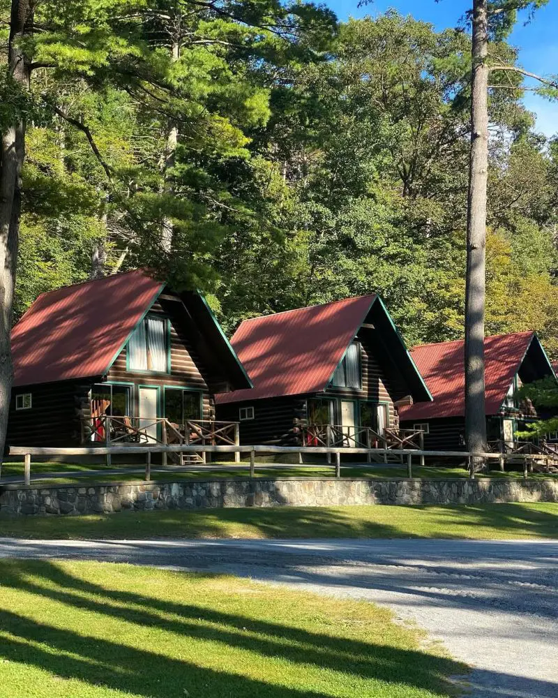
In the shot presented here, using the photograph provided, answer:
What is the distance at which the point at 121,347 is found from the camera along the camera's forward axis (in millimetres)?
33062

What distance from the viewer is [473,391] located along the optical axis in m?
36.9

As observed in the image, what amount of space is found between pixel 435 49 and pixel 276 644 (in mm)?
66103

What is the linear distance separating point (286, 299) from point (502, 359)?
12475mm

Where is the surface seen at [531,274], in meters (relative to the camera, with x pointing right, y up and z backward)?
(19.65, 5.79, -74.06)

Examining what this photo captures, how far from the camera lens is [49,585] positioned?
37.2ft

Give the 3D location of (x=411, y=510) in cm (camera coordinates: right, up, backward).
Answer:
(379, -460, -2708)

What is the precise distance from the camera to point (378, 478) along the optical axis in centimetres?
2948

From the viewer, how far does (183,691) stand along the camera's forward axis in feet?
24.5

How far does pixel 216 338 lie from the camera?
3678 centimetres

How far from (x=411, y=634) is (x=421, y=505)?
2065 centimetres

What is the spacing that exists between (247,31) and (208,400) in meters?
14.3

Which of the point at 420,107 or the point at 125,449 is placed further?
the point at 420,107

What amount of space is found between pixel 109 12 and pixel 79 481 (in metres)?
11.4

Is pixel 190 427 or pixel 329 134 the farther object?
pixel 329 134

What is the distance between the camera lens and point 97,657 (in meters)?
8.31

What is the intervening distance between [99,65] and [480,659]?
15.7m

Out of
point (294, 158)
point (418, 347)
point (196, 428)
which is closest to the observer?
point (196, 428)

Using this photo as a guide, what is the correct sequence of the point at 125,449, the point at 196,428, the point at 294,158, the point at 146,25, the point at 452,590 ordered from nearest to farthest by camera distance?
the point at 452,590, the point at 125,449, the point at 196,428, the point at 146,25, the point at 294,158

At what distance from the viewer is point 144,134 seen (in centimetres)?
4884

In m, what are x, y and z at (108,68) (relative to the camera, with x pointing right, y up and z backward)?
(-3.76, 6.18, -20.94)

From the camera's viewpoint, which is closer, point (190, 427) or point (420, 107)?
point (190, 427)

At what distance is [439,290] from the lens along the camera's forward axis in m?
60.9
